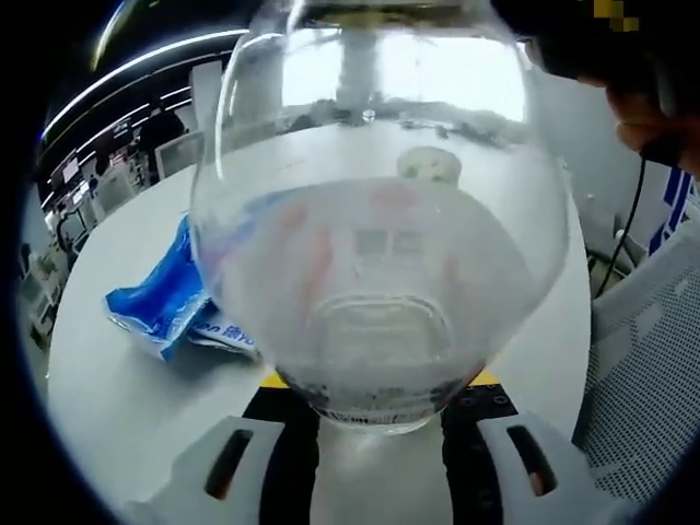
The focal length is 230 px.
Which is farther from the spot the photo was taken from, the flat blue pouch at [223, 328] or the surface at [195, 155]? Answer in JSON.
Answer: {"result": "surface at [195, 155]"}
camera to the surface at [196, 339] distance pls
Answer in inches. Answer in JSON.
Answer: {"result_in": 4.5}
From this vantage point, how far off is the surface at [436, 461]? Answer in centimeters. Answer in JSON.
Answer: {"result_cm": 8.9}
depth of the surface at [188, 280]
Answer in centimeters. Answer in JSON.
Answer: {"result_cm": 14.1}
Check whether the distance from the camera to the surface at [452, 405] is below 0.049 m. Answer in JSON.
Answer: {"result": false}
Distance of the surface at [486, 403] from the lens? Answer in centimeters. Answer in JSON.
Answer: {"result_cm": 6.8}
